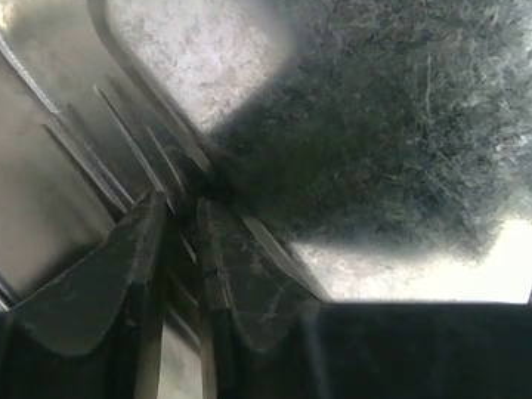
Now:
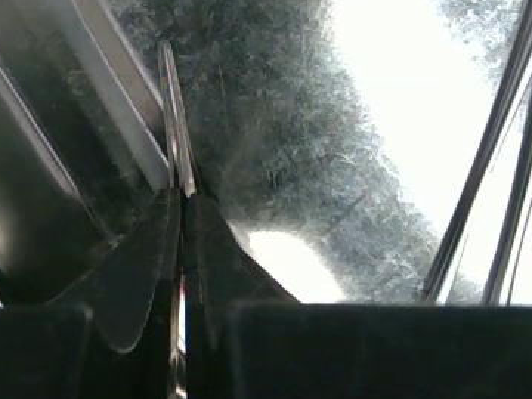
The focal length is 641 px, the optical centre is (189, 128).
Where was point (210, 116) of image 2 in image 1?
[242, 138]
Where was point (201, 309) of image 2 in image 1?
on the gripper
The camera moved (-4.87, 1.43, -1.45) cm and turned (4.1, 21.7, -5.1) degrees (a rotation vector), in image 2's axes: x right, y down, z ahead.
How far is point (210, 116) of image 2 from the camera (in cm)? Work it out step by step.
Match in image 1: (242, 138)
Lens distortion: small
Without the rotation = (242, 138) rotated by (-4.1, -21.7, 5.1) degrees = (-10, 180)
Disparity in x = -10 - 210 = -220 px
Pixels from centre = -10 - 189 = -199 px
Depth = (focal length * move right - pixels from centre * move ahead) / disparity = (641 * (-4.87) - (-199) * (-1.45)) / (-220) = (-3121.67 - 288.55) / (-220) = -3410.22 / (-220) = 15.5 cm
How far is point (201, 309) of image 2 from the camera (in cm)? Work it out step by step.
Match in image 1: it moves with the camera, so can't triangulate
Depth ≈ 7.9 cm
